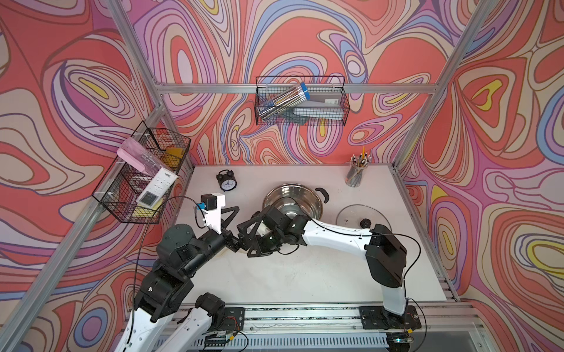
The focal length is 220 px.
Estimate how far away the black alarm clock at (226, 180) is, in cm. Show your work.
Real span ≈ 12.5 cm
Edges: (222, 169), (231, 191)
Span in pixels = √((231 − 222)² + (191 − 169)²) = 24 px
Distance = focal length × real span / span in pixels = 220 × 12.5 / 24 = 114.6 cm
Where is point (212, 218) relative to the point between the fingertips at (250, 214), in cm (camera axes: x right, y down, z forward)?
-7.1, -0.4, -9.7
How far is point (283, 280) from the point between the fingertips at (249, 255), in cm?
17.8
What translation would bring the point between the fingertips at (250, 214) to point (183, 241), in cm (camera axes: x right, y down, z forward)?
-9.9, 2.7, -17.9
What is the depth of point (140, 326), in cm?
39.9
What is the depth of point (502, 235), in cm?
65.9
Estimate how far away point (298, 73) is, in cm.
89.6
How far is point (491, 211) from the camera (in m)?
0.691
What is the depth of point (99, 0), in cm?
65.4
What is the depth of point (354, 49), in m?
0.830
